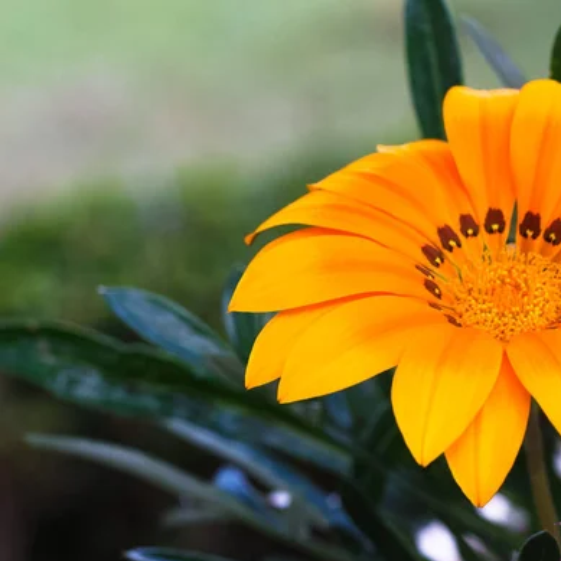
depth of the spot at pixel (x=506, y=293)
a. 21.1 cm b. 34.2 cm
a
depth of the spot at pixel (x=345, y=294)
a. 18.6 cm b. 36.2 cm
a
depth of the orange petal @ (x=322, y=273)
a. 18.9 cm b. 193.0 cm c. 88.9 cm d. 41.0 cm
a
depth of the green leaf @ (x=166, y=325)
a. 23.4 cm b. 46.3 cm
a
